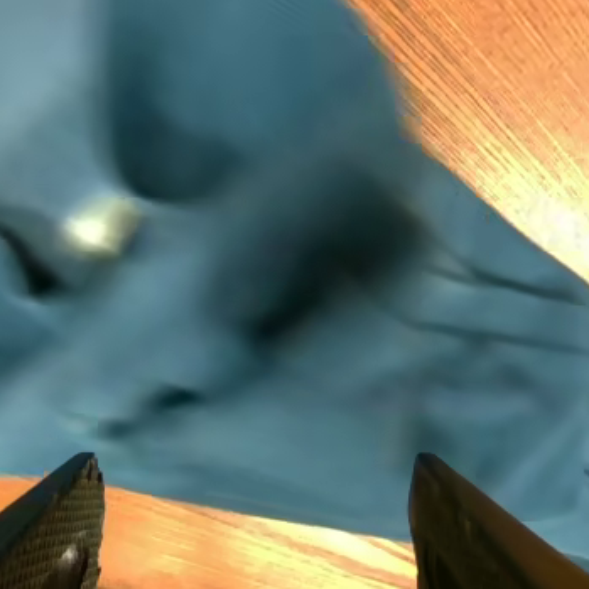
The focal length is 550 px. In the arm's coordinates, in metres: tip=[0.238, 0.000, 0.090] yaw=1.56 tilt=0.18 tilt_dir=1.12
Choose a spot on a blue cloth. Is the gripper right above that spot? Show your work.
Blue cloth: at (226, 235)
Going straight down, the gripper lands at: (207, 229)
Error right in the picture ≈ 0.007 m
Error up in the picture ≈ -0.003 m
Picture right, in the arm's axes = (cos(yaw), sin(yaw)) = (cos(1.56), sin(1.56)) = (0.011, 1.000)
Picture up, in the arm's axes = (-sin(yaw), cos(yaw)) = (-1.000, 0.011)
Move = error right × picture right + error up × picture up = 0.007 × (0.011, 1.000) + (-0.003) × (-1.000, 0.011) = (0.003, 0.007) m
Goal = tip + move = (0.238, 0.000) + (0.003, 0.007) = (0.241, 0.007) m
Length of the move = √(0.003² + 0.007²) = 0.008 m
Lined up (within 0.02 m)? 0.008 < 0.02, so yes
